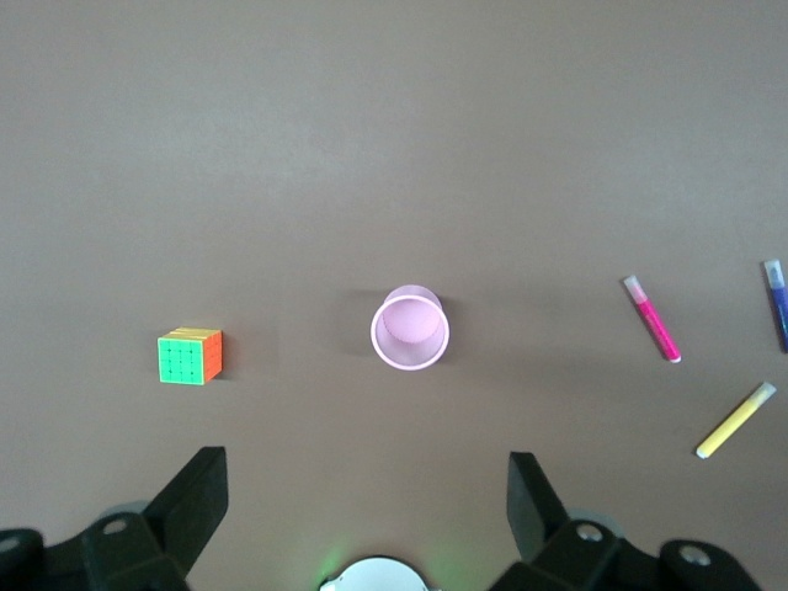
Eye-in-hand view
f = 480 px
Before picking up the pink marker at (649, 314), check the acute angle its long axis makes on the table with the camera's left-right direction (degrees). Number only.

57

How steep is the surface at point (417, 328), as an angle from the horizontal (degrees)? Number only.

5

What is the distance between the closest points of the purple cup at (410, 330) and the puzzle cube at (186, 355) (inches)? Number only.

8.6

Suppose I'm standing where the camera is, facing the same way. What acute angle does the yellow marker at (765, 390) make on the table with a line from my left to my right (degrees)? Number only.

51

